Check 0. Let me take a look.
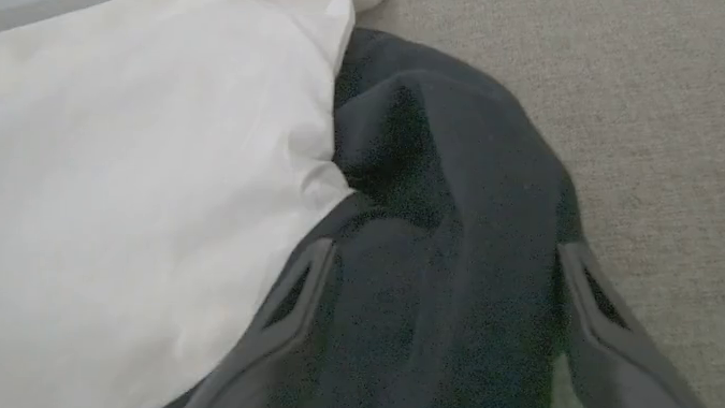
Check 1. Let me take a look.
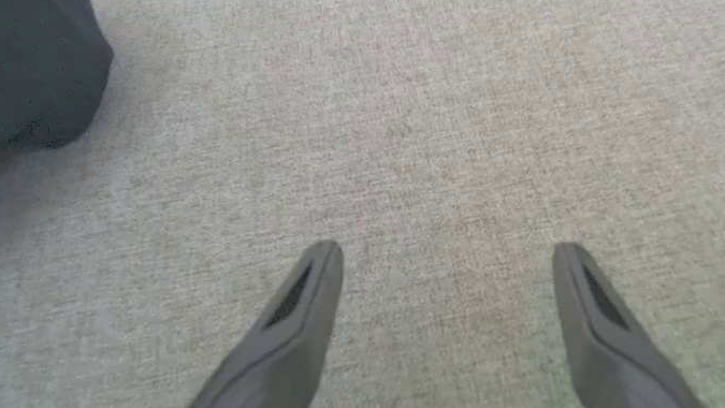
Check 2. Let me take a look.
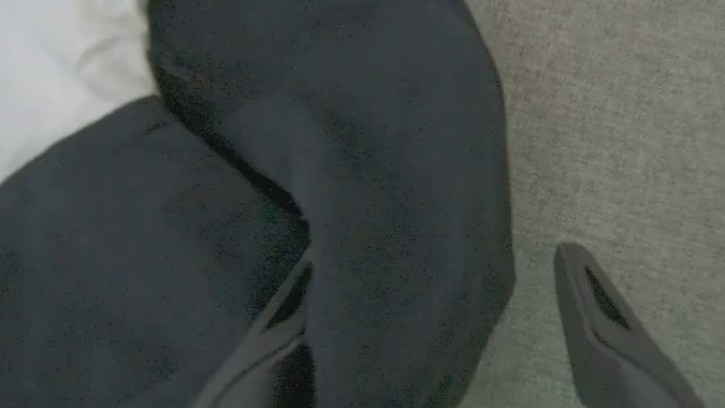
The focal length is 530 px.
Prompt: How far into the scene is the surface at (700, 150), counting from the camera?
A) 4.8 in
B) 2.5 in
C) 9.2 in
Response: A

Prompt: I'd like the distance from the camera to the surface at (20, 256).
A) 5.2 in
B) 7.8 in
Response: A

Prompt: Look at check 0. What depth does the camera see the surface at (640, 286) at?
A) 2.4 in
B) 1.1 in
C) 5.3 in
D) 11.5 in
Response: C

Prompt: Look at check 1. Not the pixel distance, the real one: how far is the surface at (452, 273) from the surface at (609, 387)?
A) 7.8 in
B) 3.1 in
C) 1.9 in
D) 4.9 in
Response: C

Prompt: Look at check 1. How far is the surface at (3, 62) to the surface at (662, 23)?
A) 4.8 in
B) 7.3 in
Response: B

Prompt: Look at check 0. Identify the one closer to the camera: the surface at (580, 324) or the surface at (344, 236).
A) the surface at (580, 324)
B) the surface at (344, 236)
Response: A

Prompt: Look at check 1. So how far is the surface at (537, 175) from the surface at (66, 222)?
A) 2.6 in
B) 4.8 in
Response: B

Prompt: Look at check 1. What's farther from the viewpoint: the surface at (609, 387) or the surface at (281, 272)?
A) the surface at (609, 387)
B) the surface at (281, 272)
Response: B

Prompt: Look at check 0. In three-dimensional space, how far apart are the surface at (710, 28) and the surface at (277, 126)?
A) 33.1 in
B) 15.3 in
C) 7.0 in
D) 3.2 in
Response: C

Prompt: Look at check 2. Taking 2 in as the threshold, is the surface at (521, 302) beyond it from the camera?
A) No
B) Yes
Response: B

